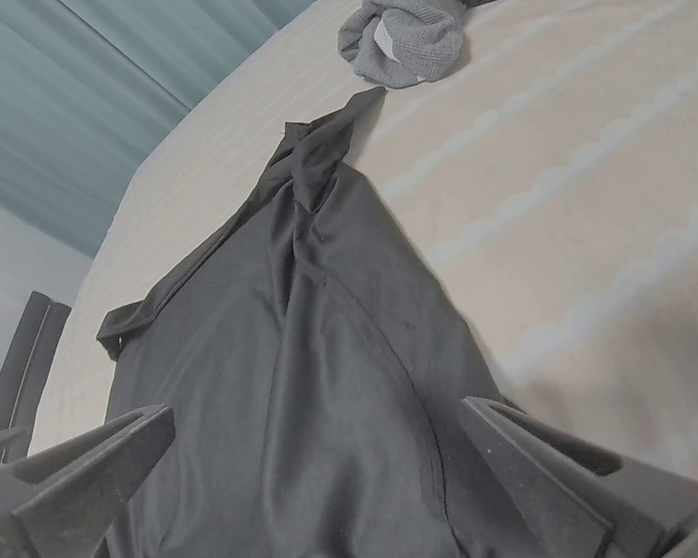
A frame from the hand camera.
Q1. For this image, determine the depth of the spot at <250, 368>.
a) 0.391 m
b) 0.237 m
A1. b)

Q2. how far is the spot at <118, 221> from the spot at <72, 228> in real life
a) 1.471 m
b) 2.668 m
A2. a)

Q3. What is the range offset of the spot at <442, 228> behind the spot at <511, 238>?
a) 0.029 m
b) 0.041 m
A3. a)

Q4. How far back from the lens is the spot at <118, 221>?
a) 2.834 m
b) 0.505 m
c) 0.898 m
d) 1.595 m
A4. c)

